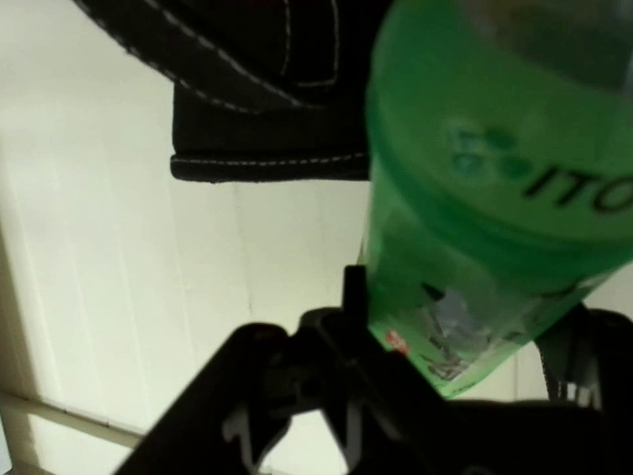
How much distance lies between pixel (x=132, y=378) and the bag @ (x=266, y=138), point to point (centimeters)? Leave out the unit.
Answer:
49.4
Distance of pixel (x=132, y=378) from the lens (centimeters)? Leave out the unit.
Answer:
60.0
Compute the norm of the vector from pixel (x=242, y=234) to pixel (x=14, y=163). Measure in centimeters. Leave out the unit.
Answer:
31.1
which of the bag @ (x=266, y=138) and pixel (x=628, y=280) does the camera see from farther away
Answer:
pixel (x=628, y=280)
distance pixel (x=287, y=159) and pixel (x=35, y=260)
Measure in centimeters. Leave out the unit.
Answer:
53.7
